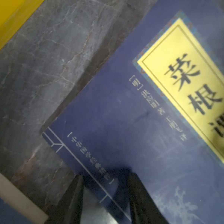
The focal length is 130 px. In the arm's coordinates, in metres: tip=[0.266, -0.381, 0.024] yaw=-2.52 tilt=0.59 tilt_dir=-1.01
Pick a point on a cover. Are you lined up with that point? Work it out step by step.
Cover: at (135, 116)
Where the gripper would land: (103, 181)
Gap right in the image: about 0.023 m
Gap up in the image: about 0.045 m
Image right, in the arm's axes = (cos(yaw), sin(yaw)) = (cos(-2.52), sin(-2.52)) = (-0.813, -0.582)
Image up, in the arm's axes = (-sin(yaw), cos(yaw)) = (0.582, -0.813)
Move = gap right * image right + gap up * image up = 0.023 * (-0.813, -0.582) + 0.045 * (0.582, -0.813) = (0.007, -0.050) m
Goal = tip + move = (0.266, -0.381) + (0.007, -0.050) = (0.273, -0.431) m
Length of the move = sqrt(0.007^2 + (-0.050)^2) = 0.050 m
Lined up (within 0.02 m)? 0.050 >= 0.02, so no
